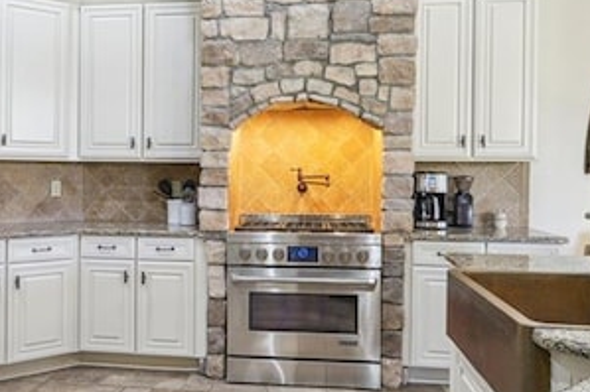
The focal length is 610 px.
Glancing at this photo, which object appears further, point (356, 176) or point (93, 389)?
point (356, 176)

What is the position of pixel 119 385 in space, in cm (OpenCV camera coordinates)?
(-110, 117, 371)

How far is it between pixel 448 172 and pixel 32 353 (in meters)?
3.12

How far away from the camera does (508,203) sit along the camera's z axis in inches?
180

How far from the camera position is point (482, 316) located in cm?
201

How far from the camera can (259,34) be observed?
149 inches

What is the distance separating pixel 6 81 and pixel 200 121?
132cm

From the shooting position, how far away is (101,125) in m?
4.15

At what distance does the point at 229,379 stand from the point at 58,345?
1.14 metres

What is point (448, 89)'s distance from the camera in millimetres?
4158

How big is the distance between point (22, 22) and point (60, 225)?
1.40 metres

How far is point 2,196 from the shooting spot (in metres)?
4.15

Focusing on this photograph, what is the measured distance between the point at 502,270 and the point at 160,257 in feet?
7.30

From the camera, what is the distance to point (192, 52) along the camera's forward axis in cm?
407

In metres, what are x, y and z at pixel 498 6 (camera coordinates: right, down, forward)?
(1.31, -1.25, 4.07)

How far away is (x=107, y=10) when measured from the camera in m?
4.10

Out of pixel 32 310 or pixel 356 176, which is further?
pixel 356 176

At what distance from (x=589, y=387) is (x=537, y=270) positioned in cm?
124

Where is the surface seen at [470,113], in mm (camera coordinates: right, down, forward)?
(1154, -562, 4172)

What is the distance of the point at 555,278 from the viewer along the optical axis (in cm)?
230
